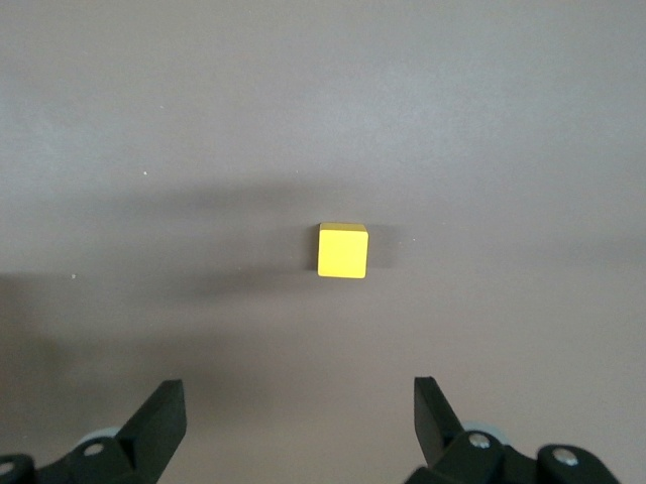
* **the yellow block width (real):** 0.050 m
